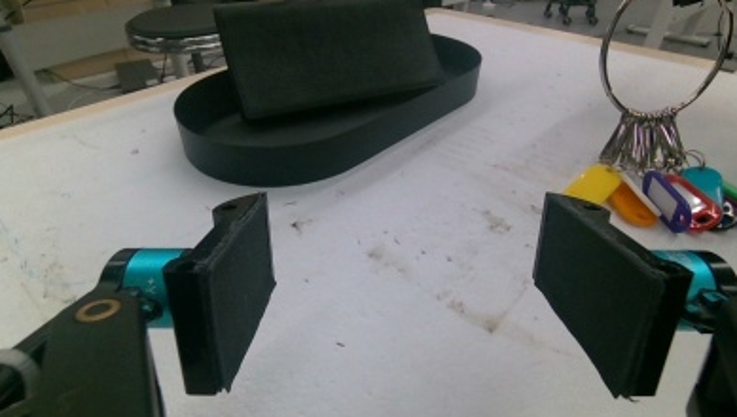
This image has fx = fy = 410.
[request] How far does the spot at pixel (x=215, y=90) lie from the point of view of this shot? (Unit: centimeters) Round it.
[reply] About 35 cm.
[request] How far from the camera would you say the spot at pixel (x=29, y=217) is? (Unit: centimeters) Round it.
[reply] Somewhere near 25 cm.
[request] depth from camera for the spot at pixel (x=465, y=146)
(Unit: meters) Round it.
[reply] The depth is 0.31 m.
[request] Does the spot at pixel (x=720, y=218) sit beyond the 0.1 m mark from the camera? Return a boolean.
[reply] true
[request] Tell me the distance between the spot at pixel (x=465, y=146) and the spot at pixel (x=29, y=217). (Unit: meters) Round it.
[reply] Around 0.29 m.
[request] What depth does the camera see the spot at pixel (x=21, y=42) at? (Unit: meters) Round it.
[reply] Estimated at 1.40 m.
